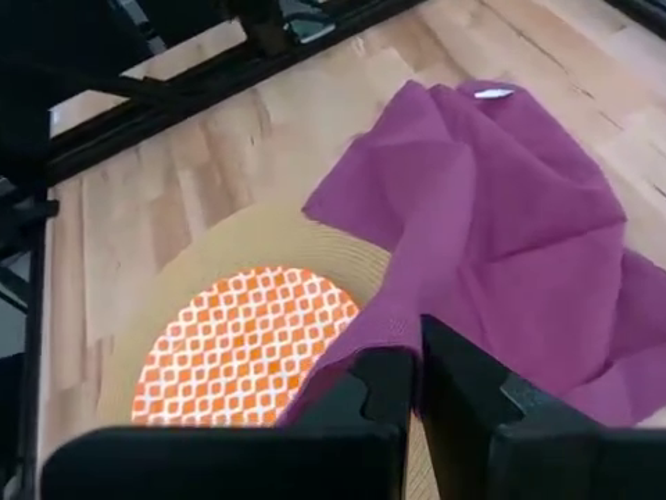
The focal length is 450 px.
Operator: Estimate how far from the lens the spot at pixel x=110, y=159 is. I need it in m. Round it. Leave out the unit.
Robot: 0.63
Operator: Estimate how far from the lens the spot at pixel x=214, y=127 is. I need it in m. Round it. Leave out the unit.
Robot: 0.59
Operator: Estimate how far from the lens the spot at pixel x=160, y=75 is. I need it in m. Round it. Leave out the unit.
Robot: 0.69
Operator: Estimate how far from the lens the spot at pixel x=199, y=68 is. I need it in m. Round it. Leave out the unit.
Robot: 0.63
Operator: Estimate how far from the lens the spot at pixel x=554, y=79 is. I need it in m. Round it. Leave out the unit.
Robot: 0.46
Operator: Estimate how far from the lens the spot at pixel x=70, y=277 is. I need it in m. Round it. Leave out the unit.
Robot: 0.53
